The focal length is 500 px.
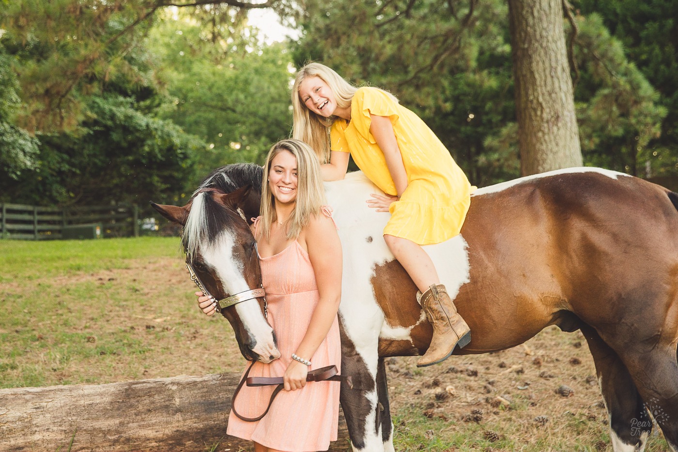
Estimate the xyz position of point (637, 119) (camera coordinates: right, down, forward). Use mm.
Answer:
(4199, -1504, 7059)

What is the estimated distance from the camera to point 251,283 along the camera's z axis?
210 centimetres

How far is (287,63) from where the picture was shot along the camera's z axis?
2712 cm

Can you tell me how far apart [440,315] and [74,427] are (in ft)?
7.14

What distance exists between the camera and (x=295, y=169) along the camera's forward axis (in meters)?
2.20

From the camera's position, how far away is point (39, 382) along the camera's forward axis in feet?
13.9

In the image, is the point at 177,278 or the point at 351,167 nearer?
the point at 177,278

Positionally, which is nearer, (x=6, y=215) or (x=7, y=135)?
(x=7, y=135)

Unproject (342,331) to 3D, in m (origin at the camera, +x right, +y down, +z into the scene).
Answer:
(0.02, 0.50, 2.39)

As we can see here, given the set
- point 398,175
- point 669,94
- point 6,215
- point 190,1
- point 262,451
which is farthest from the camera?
point 6,215

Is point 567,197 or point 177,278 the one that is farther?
point 177,278

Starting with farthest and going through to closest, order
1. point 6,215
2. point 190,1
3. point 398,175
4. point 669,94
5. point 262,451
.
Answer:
point 6,215 → point 669,94 → point 190,1 → point 398,175 → point 262,451

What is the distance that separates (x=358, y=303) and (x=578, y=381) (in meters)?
2.76

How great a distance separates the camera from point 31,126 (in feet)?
21.8

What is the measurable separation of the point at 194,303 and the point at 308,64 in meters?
5.26

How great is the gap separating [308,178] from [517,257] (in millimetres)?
1046

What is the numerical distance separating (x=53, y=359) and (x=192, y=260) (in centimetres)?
364

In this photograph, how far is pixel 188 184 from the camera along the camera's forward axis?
2142cm

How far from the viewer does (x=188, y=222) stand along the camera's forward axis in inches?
85.6

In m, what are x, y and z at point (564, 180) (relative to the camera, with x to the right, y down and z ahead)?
(1.08, -0.22, 2.41)

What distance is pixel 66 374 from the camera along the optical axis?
452 cm

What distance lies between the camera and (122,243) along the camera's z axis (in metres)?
13.7

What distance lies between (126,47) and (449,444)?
6.33 m
